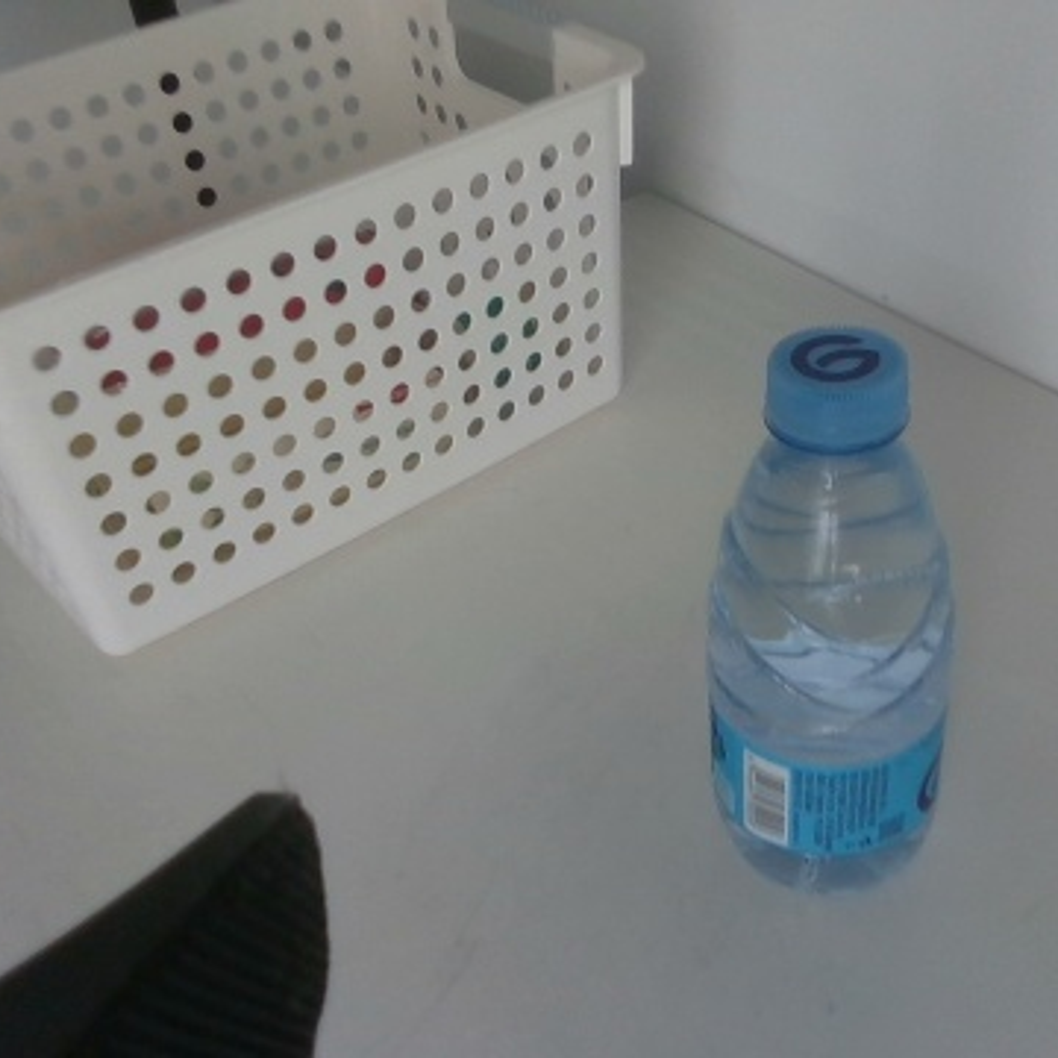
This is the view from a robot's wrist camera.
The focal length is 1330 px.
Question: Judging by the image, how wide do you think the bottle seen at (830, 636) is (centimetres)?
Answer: I'd estimate 5.9cm.

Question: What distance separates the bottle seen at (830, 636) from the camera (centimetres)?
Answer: Around 31.0cm.

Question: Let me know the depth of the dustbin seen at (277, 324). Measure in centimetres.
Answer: 43.9cm, roughly.

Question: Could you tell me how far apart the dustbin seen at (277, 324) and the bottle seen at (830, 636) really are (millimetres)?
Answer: My estimate is 229mm.

